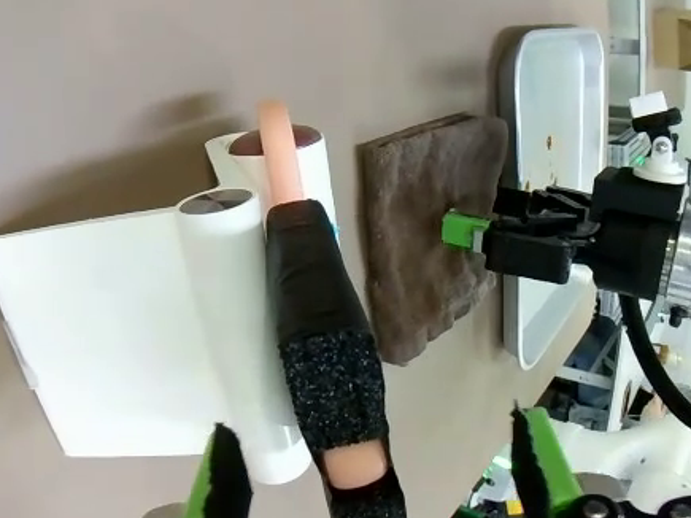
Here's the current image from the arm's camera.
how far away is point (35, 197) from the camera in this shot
It's 20.1 cm away.
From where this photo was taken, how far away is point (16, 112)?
About 18.7 cm from the camera.
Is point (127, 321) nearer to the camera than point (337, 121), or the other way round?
Point (127, 321) sits closer.
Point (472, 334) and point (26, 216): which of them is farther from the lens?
My answer is point (472, 334).
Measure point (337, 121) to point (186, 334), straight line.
Best guess: 18.3 cm.
